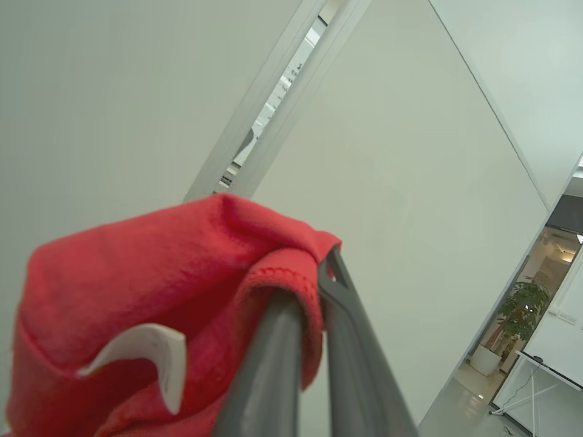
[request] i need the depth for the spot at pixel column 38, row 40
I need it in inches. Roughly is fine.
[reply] 12 in.
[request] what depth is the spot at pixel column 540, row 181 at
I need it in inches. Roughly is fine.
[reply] 36 in.
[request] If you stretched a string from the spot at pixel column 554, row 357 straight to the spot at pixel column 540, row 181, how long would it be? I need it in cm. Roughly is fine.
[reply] 300 cm.
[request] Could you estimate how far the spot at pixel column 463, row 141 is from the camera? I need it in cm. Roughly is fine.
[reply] 69 cm.
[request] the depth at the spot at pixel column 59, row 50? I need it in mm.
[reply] 328 mm.
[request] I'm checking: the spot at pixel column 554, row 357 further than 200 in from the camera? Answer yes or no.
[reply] No.
